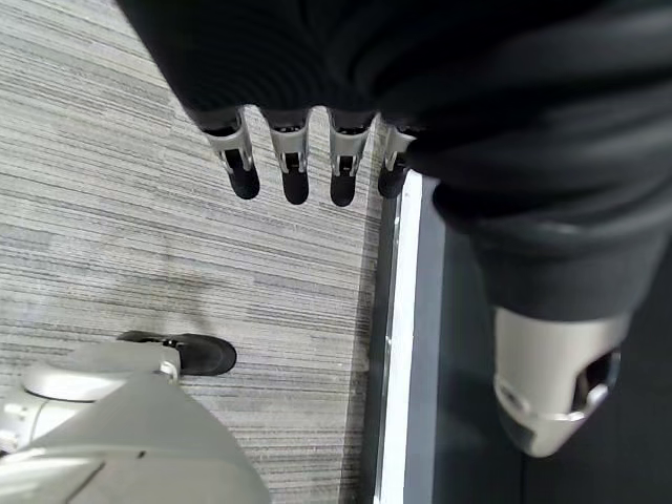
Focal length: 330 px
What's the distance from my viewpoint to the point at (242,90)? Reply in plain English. The point at (242,90) has a depth from the camera of 7.0 centimetres.
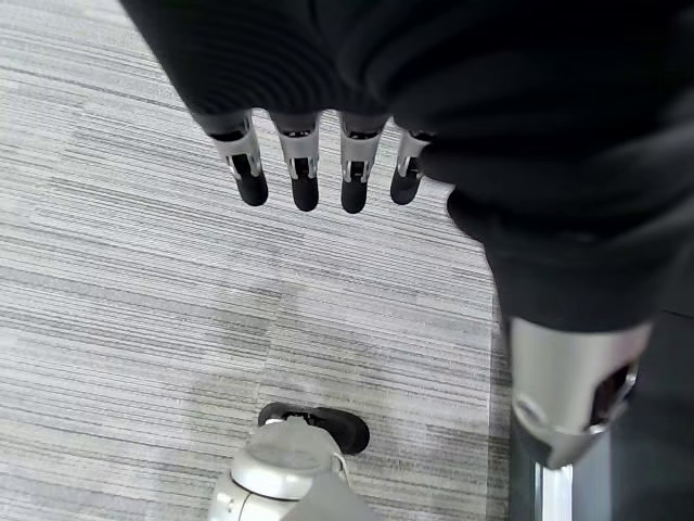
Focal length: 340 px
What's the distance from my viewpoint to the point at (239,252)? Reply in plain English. The point at (239,252) has a depth from the camera of 64.8 centimetres.
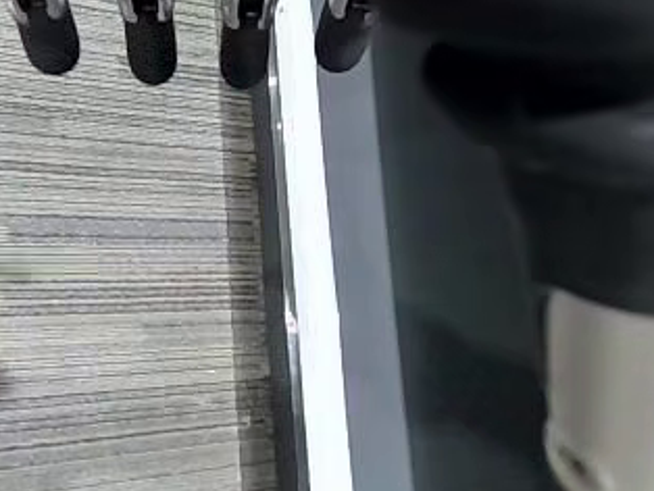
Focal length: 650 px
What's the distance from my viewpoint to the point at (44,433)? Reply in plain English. The point at (44,433) has a depth from the camera of 59.9 centimetres.
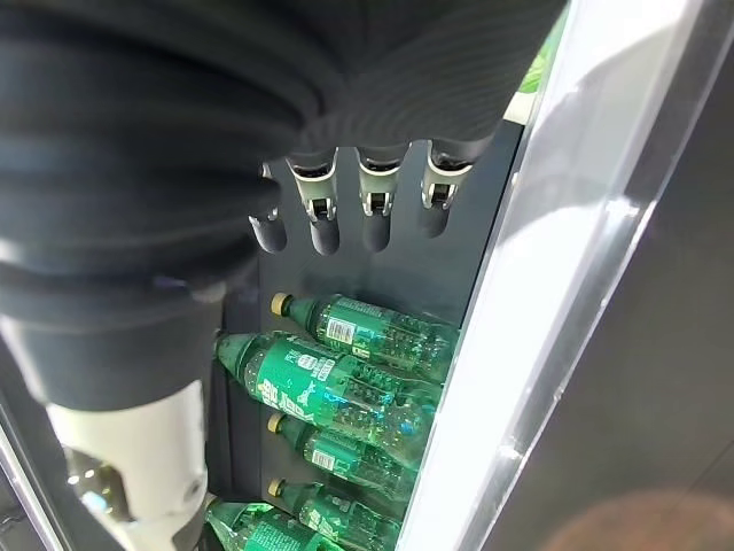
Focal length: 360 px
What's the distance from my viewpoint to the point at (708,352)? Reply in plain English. The point at (708,352) has a depth from the camera of 16.2 centimetres.
